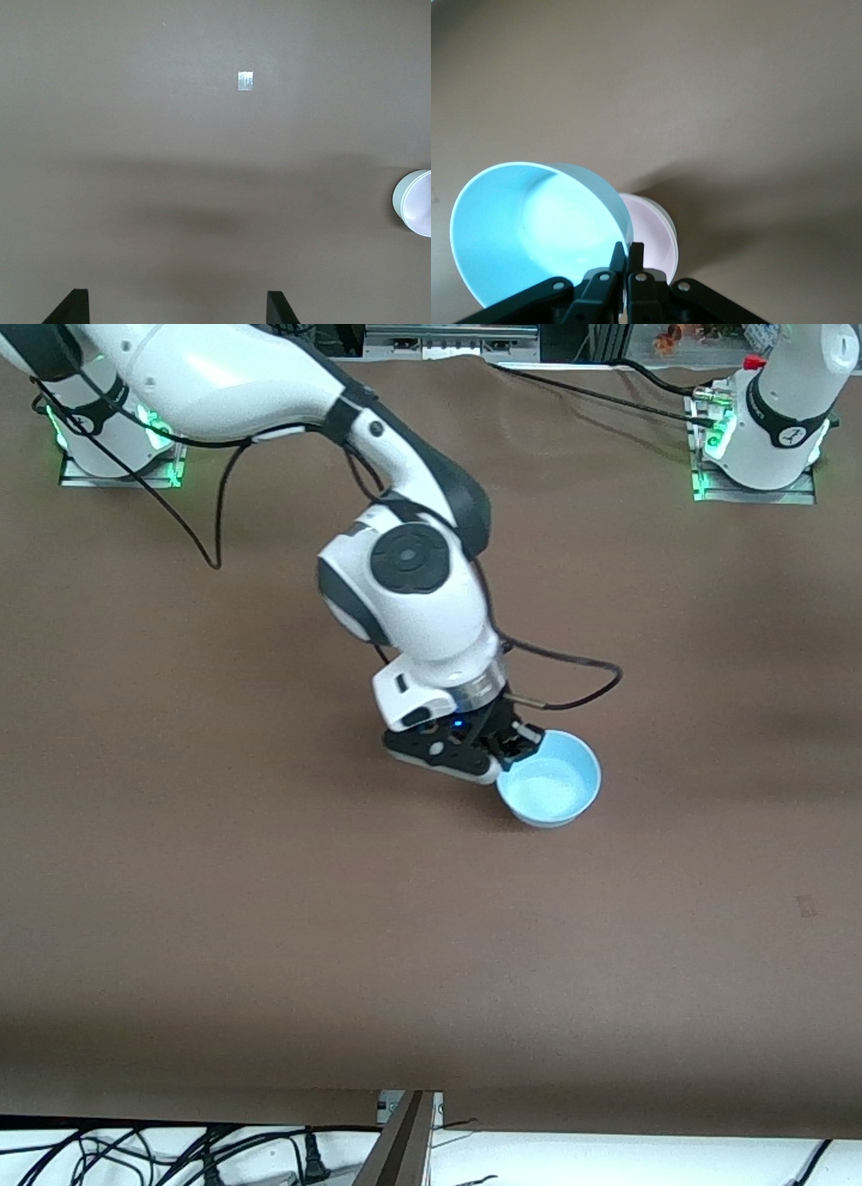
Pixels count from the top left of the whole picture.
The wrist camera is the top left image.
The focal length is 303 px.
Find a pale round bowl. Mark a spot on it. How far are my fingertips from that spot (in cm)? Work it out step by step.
Where the fingertips would meet: pixel (179, 296), depth ~ 16.4 cm
Pale round bowl: pixel (424, 205), depth ~ 52.9 cm
Ahead = object depth - fingertip depth = 52.9 - 16.4 = 36.5 cm
Right of the fingertips ~ 41.1 cm
Down from the fingertips ~ -2.2 cm
Total distance = sqrt(ahead**2 + right**2 + down**2) = sqrt(36.5**2 + 41.1**2 + (-2.2)**2) = 55.0 cm
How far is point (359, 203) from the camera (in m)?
0.55
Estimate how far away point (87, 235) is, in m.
0.58
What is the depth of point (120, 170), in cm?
54.7
